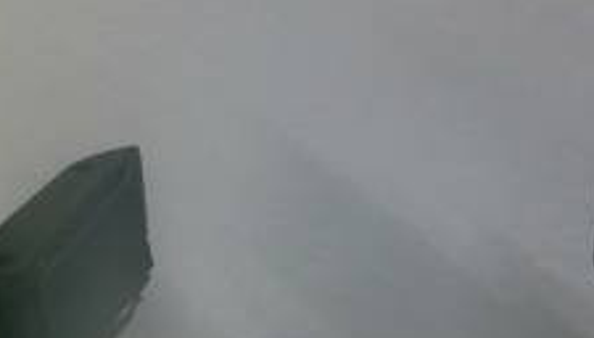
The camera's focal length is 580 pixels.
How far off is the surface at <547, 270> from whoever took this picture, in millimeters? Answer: Roughly 125mm from the viewpoint.
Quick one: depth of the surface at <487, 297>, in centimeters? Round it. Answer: Depth: 12cm.
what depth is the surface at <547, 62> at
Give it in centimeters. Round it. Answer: It's about 15cm away.
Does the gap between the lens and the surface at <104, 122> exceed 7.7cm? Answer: Yep.
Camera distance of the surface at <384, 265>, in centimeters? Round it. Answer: It's roughly 13cm from the lens.
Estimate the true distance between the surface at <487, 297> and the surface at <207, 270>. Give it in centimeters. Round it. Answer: About 6cm.
